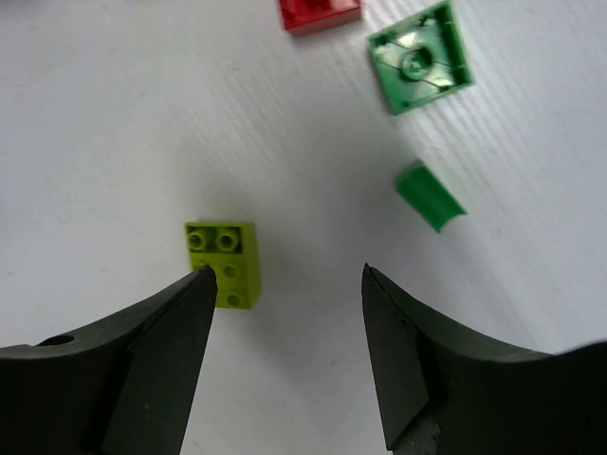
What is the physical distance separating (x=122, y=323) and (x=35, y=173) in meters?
0.181

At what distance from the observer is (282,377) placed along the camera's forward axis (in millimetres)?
232

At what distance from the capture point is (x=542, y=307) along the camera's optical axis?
18.8cm

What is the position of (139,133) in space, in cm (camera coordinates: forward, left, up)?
(19.5, 8.7, 5.3)

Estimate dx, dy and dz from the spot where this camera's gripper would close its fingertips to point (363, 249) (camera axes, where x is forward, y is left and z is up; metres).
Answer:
(0.045, -0.038, 0.008)

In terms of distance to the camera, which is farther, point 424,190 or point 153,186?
point 153,186

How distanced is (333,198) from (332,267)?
0.038 m

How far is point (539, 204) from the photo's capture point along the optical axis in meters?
0.172

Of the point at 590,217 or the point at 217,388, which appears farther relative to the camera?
the point at 217,388

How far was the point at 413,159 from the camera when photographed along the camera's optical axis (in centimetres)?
17.5

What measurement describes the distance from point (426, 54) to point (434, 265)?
0.100 m

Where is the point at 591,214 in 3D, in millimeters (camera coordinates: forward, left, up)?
(169, -133, 8)

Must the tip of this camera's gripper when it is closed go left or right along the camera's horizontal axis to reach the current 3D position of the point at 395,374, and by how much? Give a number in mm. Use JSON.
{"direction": "right", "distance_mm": 30}

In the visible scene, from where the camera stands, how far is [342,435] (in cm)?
23.9

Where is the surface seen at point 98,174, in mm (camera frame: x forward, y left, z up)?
(208, 116, 33)

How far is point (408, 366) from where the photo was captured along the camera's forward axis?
0.086 metres

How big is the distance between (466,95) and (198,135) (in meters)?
0.129

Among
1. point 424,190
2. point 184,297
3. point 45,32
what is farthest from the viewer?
point 45,32

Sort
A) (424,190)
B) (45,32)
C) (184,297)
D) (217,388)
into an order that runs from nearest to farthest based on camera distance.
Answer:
(184,297), (424,190), (45,32), (217,388)

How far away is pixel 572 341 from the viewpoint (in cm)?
19.1

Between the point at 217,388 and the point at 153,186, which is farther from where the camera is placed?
the point at 217,388

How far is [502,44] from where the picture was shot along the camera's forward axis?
0.154 meters

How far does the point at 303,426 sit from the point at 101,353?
207mm

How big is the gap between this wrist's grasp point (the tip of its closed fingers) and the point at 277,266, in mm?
58

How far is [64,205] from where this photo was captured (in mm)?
219

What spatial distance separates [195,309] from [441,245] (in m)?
0.124

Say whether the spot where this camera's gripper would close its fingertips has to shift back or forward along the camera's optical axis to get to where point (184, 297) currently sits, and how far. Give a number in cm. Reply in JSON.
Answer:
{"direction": "back", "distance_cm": 3.7}
